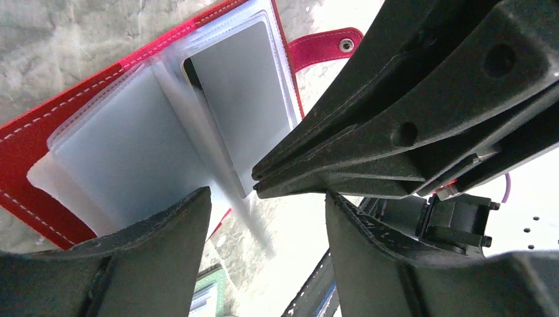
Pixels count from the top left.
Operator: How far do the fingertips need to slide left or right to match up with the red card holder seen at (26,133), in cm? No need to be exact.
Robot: 8 cm left
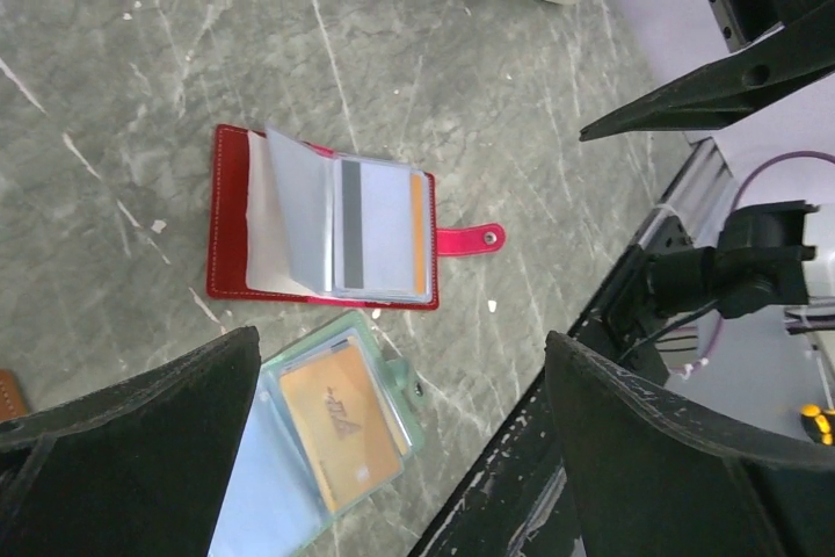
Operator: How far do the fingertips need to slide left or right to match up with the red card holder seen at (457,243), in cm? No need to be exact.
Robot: 3 cm right
